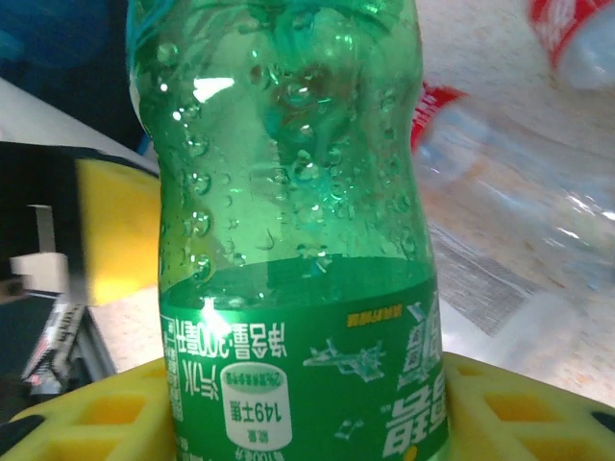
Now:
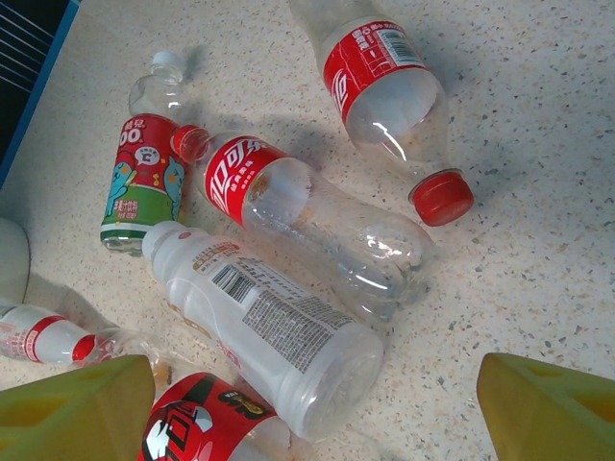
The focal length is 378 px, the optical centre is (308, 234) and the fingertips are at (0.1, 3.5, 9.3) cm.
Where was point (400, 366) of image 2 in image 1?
[598, 346]
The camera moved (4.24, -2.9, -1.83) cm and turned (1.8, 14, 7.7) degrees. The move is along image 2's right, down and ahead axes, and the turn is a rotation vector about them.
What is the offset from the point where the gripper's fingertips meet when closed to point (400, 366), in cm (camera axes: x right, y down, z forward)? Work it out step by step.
Same point in image 1: (598, 346)
Lens distortion: small
Without the rotation = (598, 346) rotated by (-1.8, -14, -7.7) degrees = (485, 313)
Shift in x = 485 − 400 = 85 px
Pixels from centre = 485 − 308 = 177 px
Depth = (focal length × move right − pixels from centre × move ahead) ÷ shift = (378 × 4.24 − 177 × (-1.83)) ÷ 85 = (1602.72 − (-323.91)) ÷ 85 = 1926.63 ÷ 85 = 22.7 cm
Right of the camera = (x − centre x) × depth ÷ focal length = (400 − 308) × 22.7 ÷ 378 = 5.5 cm
Down from the camera = (y − centre y) × depth ÷ focal length = (366 − 234) × 22.7 ÷ 378 = 7.9 cm
Offset = (right, down, depth) − fingertips = (5.5, 7.9, 22.7) − (0.1, 3.5, 9.3) = (5.4, 4.4, 13.4) cm
Between the fingers? no
